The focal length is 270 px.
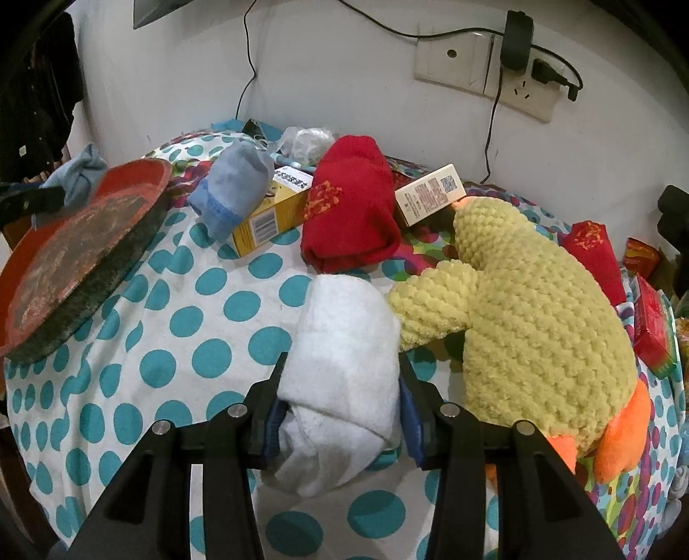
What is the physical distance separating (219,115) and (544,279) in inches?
21.86

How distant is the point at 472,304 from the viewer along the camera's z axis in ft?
0.381

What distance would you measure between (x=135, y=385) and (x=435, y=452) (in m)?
0.154

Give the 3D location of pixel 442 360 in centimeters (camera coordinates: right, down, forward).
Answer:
(5.5, 3.8, 13.7)

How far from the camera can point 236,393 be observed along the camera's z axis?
12.0cm

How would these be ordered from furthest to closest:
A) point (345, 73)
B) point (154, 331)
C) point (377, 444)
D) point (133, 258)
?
point (345, 73) → point (133, 258) → point (154, 331) → point (377, 444)

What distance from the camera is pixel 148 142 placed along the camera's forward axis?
53.7 centimetres

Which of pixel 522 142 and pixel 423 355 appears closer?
pixel 423 355

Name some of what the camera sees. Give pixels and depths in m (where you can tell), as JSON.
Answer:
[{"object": "yellow plush duck", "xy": [538, 328], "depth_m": 0.078}, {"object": "yellow box", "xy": [267, 216], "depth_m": 0.179}, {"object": "polka-dot cover", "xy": [172, 345], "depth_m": 0.133}, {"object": "grey-blue rolled cloth", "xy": [235, 190], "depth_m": 0.146}, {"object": "rolled white cloth", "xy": [345, 366], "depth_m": 0.080}, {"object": "blue cloth", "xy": [82, 172]}]

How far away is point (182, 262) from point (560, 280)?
224 millimetres

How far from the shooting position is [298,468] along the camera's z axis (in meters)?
0.071

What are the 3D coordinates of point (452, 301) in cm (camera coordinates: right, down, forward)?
(5.1, 0.4, 11.8)

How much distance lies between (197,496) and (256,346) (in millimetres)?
89

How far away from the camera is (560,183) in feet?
0.747

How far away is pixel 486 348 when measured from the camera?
9.4 centimetres

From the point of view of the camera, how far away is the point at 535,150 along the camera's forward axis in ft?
0.724

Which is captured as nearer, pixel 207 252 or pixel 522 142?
pixel 207 252

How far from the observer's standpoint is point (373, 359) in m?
0.084
